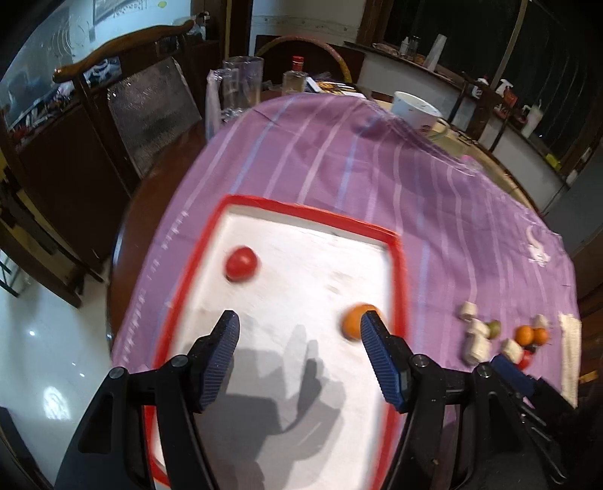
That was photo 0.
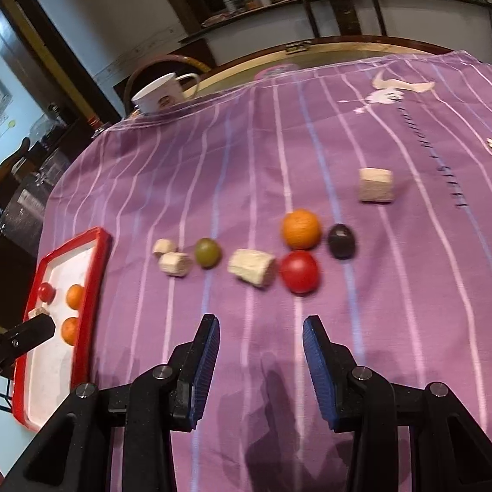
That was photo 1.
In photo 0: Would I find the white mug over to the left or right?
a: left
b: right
b
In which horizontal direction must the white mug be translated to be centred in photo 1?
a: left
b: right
b
